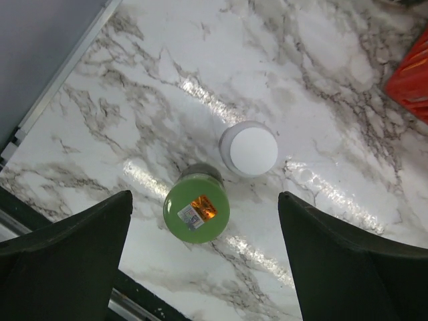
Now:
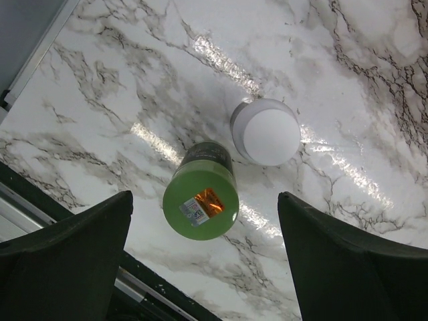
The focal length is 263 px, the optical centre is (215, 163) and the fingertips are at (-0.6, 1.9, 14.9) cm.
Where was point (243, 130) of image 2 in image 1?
[230, 145]
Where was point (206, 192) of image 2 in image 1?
[200, 199]
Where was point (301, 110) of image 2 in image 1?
[280, 132]
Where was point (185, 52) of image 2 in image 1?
[177, 87]
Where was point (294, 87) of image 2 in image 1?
[272, 112]
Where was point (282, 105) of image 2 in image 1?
[263, 126]
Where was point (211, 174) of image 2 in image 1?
[204, 183]
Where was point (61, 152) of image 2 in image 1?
[66, 179]
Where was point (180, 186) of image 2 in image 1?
[178, 194]
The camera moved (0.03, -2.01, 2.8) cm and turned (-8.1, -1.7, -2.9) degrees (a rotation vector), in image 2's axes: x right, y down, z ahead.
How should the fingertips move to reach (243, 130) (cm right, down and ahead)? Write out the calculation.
In image 1: (230, 145)
Lens distortion: small
Without the rotation = (230, 145) rotated by (8.1, 1.7, 2.9) degrees = (240, 108)
Parallax in y = 108 − 130 = -22 px
Pixels from centre = 108 − 163 = -55 px
Depth = (focal length × move down − pixels from centre × move ahead) ÷ parallax = (263 × (-2.01) − (-55) × 2.8) ÷ (-22) = (-528.63 − (-154)) ÷ (-22) = -374.63 ÷ (-22) = 17.0 cm
Right of the camera = (x − centre x) × depth ÷ focal length = (243 − 215) × 17.0 ÷ 263 = 1.8 cm
Down from the camera = (y − centre y) × depth ÷ focal length = (130 − 163) × 17.0 ÷ 263 = -2.1 cm
From the fingertips = (right, down, depth) − fingertips = (1.8, -2.1, 17.0) − (-0.6, 1.9, 14.9) = (2.4, -4.0, 2.1) cm
Is that point where the fingertips would close? no
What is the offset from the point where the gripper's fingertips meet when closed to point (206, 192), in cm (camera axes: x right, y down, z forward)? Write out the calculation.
In image 1: (200, 199)
Lens distortion: small
Without the rotation = (200, 199) rotated by (8.1, 1.7, 2.9) degrees = (207, 161)
Parallax in y = 161 − 192 = -31 px
Pixels from centre = 161 − 163 = -2 px
Depth = (focal length × move down − pixels from centre × move ahead) ÷ parallax = (263 × (-2.01) − (-2) × 2.8) ÷ (-31) = (-528.63 − (-5.6)) ÷ (-31) = -523.03 ÷ (-31) = 16.9 cm
Right of the camera = (x − centre x) × depth ÷ focal length = (206 − 215) × 16.9 ÷ 263 = -0.6 cm
Down from the camera = (y − centre y) × depth ÷ focal length = (192 − 163) × 16.9 ÷ 263 = 1.9 cm
From the fingertips = (right, down, depth) − fingertips = (-0.6, 1.9, 16.9) − (-0.6, 1.9, 14.9) = (0.0, 0.0, 2.0) cm
Is that point where the fingertips would close? maybe
